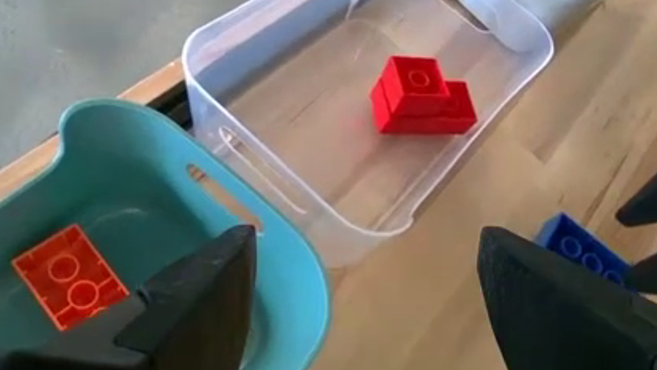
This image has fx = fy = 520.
- measured depth of the surface at (346, 332): 284 millimeters
- measured depth of the surface at (424, 305): 302 millimeters
- measured depth of the surface at (176, 238): 276 millimeters
